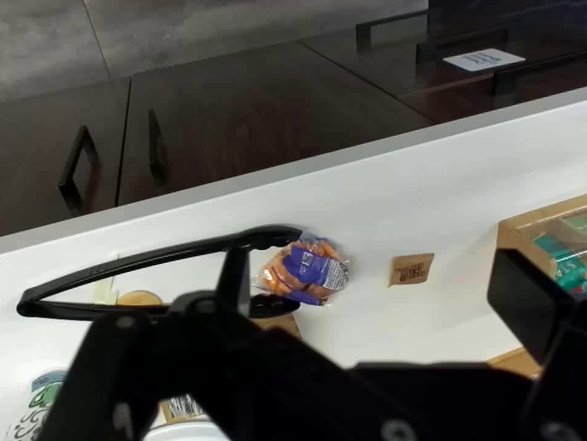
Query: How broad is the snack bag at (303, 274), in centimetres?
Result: 8.2 centimetres.
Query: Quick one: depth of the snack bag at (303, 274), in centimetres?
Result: 51.0 centimetres.
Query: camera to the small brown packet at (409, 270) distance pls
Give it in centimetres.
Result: 59.7 centimetres.
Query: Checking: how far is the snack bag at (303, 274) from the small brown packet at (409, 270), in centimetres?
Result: 16.9 centimetres.
